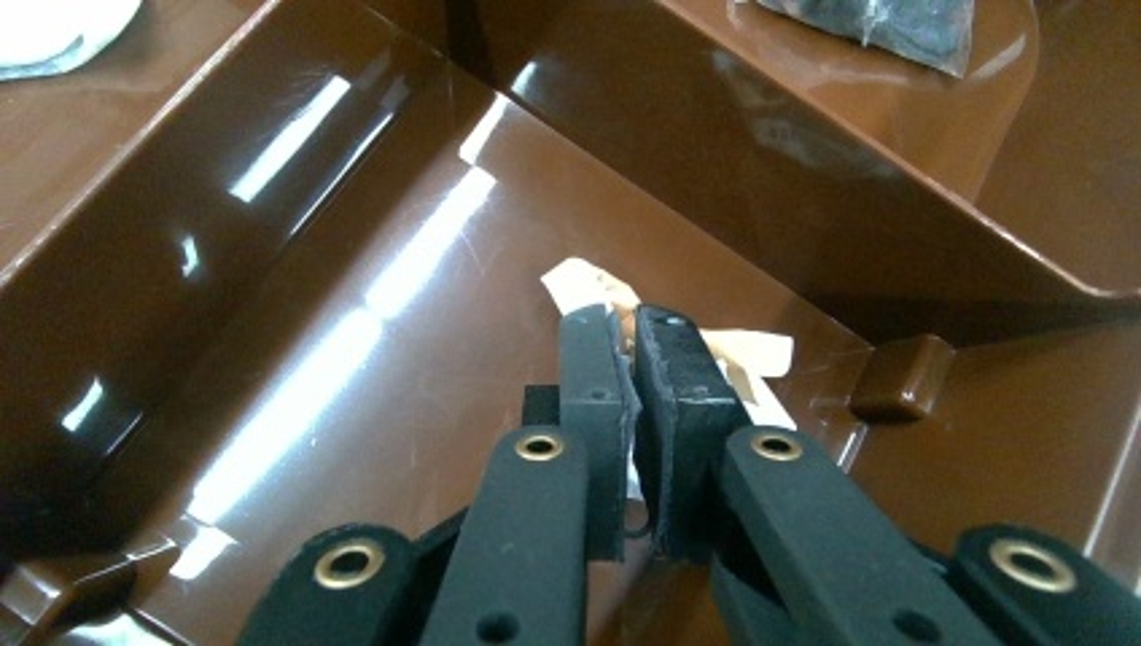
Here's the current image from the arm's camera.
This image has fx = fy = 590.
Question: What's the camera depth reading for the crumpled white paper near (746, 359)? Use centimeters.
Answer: 12.3 centimetres

